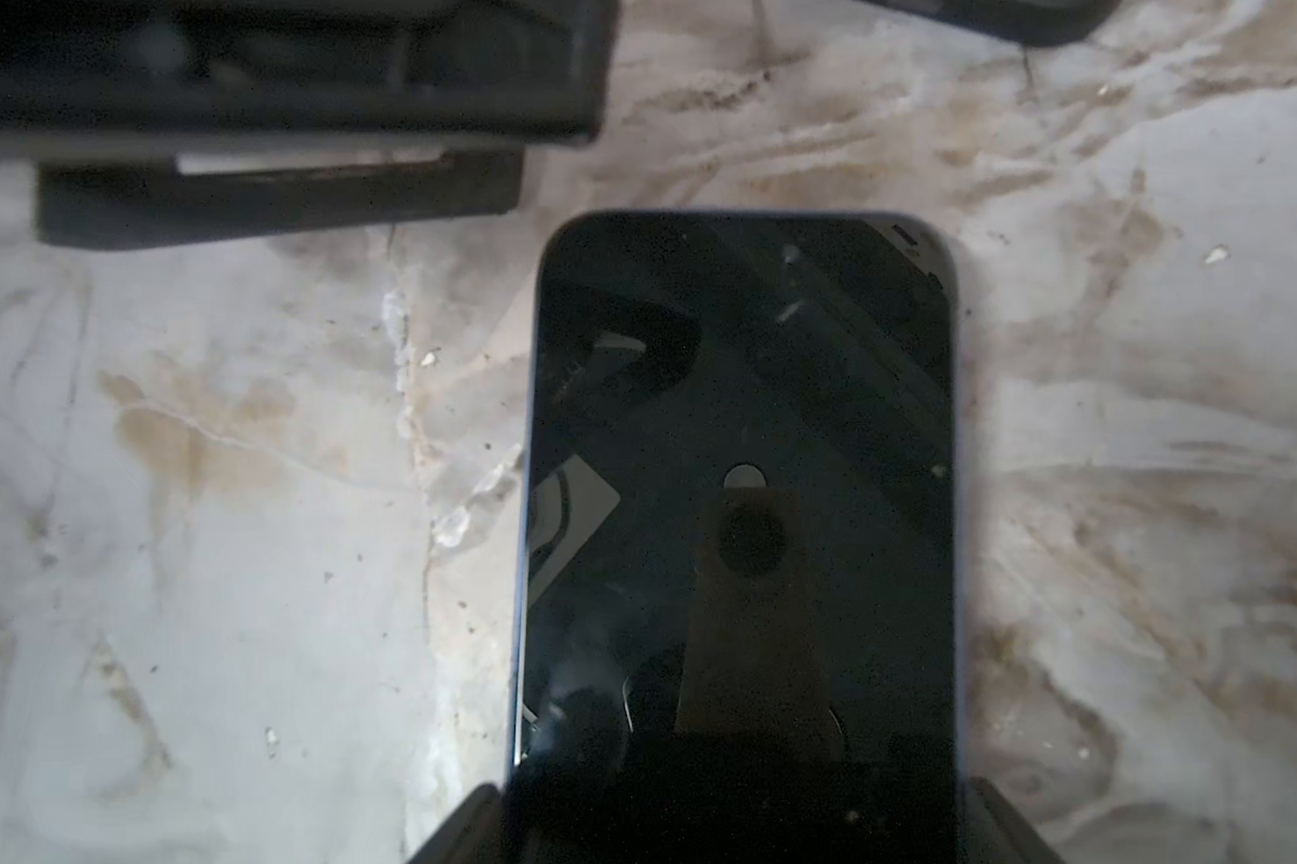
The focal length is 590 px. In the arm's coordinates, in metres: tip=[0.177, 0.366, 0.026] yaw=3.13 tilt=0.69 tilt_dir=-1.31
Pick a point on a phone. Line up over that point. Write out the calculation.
Phone: pixel (736, 781)
Going straight down, the gripper lands at: (728, 812)
Error right in the picture ≈ 0.002 m
Error up in the picture ≈ 0.004 m
Picture right, in the arm's axes = (cos(yaw), sin(yaw)) = (cos(3.13), sin(3.13)) = (-1.000, 0.012)
Picture up, in the arm's axes = (-sin(yaw), cos(yaw)) = (-0.012, -1.000)
Move = error right * picture right + error up * picture up = 0.002 * (-1.000, 0.012) + 0.004 * (-0.012, -1.000) = (-0.002, -0.004) m
Goal = tip + move = (0.177, 0.366) + (-0.002, -0.004) = (0.175, 0.362) m
Distance to move = sqrt((-0.002)^2 + (-0.004)^2) = 0.004 m
Lined up already (within 0.02 m)? 0.004 < 0.02, so yes
